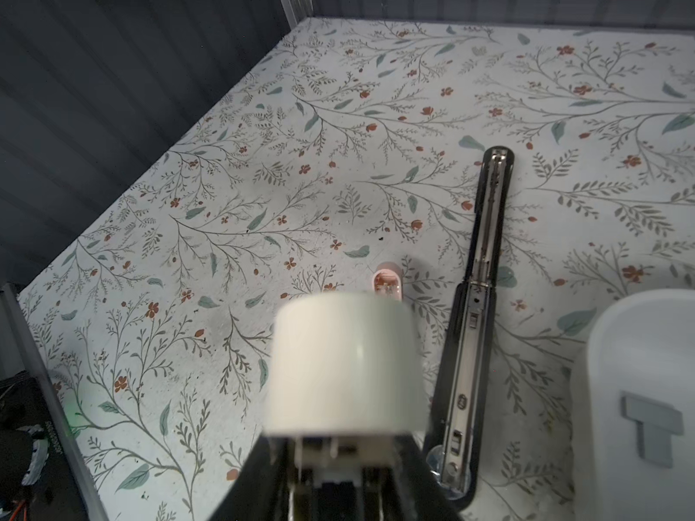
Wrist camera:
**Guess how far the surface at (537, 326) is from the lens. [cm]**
23.8cm.

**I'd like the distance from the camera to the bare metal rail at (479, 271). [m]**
0.244m.

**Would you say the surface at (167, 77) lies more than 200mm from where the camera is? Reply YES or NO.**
YES.

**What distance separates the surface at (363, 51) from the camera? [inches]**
19.4in.

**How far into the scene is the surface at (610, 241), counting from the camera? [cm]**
25.4cm.

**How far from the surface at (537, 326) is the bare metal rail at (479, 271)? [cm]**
5.9cm.

